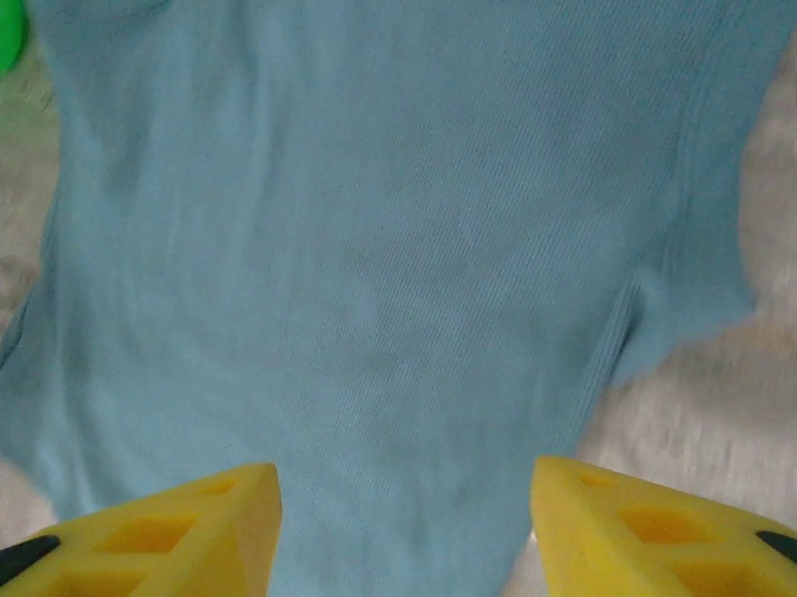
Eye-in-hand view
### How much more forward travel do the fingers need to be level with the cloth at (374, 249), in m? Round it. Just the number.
0.13

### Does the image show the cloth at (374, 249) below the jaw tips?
no

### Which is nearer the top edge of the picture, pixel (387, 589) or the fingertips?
the fingertips

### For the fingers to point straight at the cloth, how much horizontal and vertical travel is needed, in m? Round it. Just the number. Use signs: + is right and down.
-0.01, 0.00

